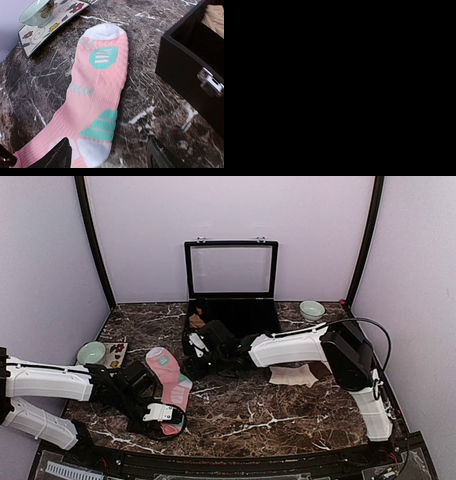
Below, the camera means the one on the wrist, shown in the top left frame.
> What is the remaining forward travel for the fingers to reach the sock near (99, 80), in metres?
The sock near (99, 80): 0.092 metres.
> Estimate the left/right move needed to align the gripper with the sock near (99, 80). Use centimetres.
1.3 centimetres left.
